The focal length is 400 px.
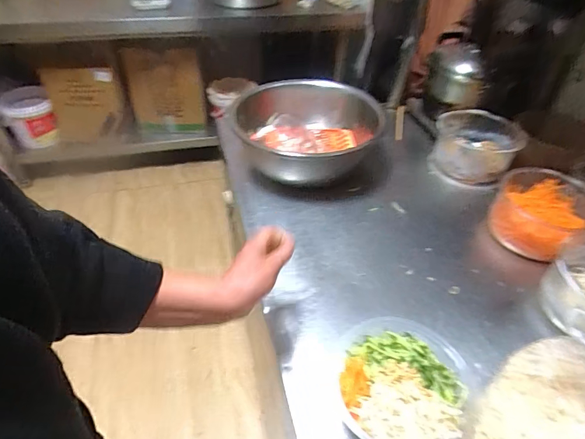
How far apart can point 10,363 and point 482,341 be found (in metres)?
0.59

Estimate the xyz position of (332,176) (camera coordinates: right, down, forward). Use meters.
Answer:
(0.081, -0.088, 0.811)

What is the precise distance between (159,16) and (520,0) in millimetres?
1381

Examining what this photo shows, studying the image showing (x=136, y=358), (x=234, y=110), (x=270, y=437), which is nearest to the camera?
(x=234, y=110)

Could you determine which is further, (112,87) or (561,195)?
(112,87)

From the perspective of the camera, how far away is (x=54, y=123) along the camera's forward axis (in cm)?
197.4

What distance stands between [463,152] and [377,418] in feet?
2.09

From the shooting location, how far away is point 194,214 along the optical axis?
1.99 metres

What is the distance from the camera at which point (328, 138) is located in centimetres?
94.5

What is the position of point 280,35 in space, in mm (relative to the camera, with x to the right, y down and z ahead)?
(-60, -945, 2039)

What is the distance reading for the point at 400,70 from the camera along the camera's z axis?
106.5 cm

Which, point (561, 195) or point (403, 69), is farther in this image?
point (403, 69)

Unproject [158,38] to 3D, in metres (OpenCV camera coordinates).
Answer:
(-0.605, -0.817, 1.786)

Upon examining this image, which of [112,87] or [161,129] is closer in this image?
[112,87]

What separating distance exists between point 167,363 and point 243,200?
2.662ft

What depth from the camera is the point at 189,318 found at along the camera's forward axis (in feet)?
1.43

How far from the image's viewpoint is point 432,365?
1.570 ft

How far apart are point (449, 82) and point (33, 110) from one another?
194.2 centimetres

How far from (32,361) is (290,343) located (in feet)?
1.32

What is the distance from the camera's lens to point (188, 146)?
219.3 centimetres

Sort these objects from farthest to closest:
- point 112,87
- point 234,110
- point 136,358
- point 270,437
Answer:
point 112,87 > point 136,358 > point 270,437 > point 234,110

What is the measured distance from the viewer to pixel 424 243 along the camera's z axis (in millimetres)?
739

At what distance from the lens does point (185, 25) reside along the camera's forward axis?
1744mm
